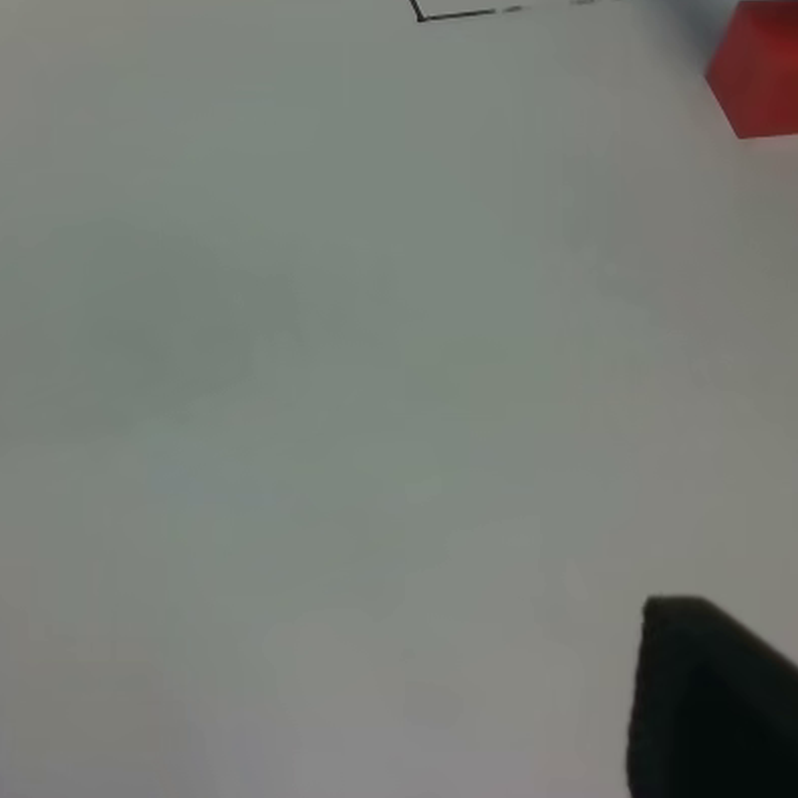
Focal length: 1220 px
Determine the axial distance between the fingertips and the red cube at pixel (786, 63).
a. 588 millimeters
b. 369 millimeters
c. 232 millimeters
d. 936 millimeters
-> b
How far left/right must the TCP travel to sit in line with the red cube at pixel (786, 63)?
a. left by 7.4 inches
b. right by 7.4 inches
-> b
